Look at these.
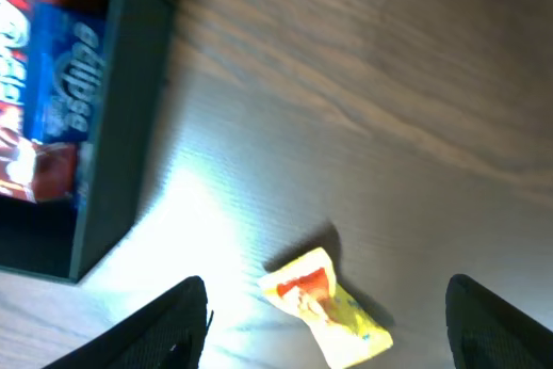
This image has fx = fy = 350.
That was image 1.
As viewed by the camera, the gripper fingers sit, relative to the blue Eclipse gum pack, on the right.
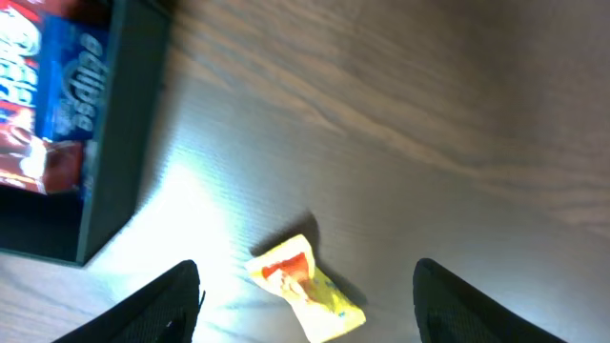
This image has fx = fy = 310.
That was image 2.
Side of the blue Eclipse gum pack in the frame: left.
